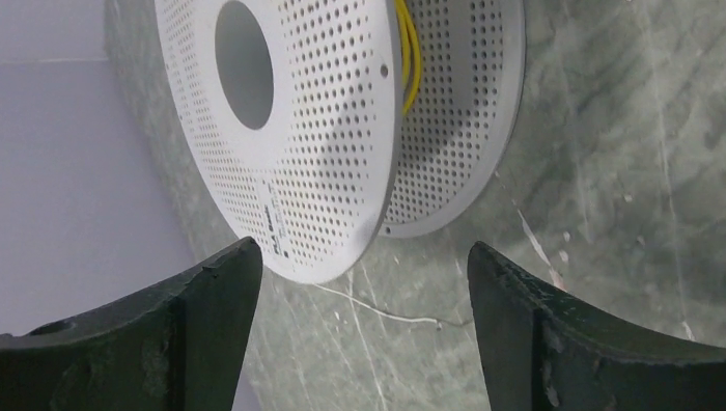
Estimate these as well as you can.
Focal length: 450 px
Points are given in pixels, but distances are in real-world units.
The distance of point (400, 323) from point (160, 118) is about 0.420 m.
The camera sees point (661, 265) at a depth of 0.145 m.
Point (328, 313) lies at roughly 0.350 m from the camera.
